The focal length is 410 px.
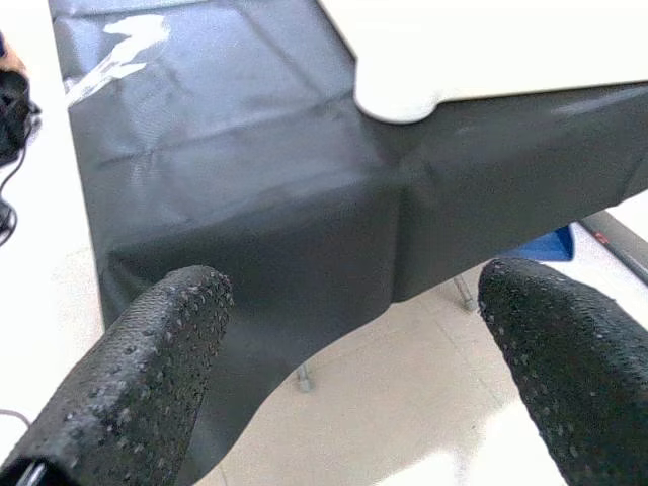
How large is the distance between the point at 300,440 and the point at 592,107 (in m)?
0.719

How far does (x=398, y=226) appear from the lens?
26.4 centimetres

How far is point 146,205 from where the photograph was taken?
8.62 inches

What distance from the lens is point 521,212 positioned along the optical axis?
320 mm

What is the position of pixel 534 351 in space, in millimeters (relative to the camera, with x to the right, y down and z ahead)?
(39, 22, 79)

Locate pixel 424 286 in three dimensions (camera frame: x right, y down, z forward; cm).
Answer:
(7.1, 3.6, 31.4)

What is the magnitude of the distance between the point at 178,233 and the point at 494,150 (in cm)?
20.7

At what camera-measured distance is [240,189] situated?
0.230m

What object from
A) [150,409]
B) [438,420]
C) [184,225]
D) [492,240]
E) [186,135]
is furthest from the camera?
[438,420]

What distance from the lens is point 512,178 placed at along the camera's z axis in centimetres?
29.3

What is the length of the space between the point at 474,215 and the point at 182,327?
0.841ft

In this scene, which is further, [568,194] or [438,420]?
[438,420]

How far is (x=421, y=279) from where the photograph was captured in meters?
0.307

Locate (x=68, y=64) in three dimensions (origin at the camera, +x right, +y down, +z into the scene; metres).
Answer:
(-0.193, -0.128, 0.301)

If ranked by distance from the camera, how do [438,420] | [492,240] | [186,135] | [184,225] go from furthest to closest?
[438,420] > [492,240] > [186,135] > [184,225]

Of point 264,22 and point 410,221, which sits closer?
point 410,221

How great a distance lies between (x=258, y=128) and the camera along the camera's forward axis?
10.48 inches

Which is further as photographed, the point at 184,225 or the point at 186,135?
the point at 186,135

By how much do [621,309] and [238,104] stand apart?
26.0 cm

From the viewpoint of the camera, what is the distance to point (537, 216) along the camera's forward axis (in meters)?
0.334

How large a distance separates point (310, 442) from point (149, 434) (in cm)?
80.1

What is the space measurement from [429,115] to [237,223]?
156 mm

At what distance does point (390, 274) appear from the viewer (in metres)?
0.284
